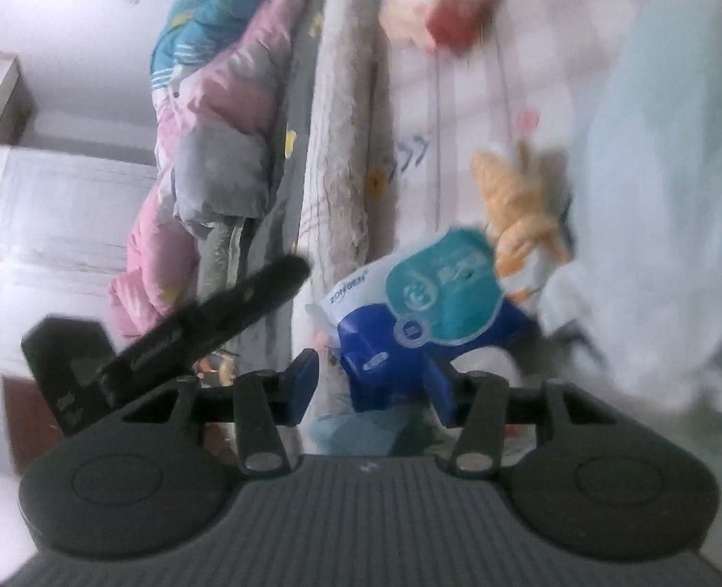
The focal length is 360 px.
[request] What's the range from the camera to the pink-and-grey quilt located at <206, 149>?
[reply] about 58 centimetres
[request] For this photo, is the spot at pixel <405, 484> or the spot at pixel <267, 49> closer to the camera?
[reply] the spot at pixel <405, 484>
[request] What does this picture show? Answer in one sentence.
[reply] It shows my gripper facing a cluttered patterned sheet with a shiny packet and other items on it, beside a heap of colourful bedding.
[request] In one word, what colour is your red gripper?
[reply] Black
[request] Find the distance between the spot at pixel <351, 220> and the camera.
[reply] about 35 centimetres
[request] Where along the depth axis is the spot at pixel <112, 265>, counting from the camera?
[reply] about 245 centimetres
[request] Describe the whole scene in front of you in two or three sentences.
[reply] My black gripper is at the bottom of the view, facing a pale sheet patterned with lines, with a blue, teal and white packet and a tan-orange item lying on it. A heap of pink, grey and blue bedding is on the left, and a pale, blurry cloth-like shape is on the right. The view is tilted, and parts of it are blurry.
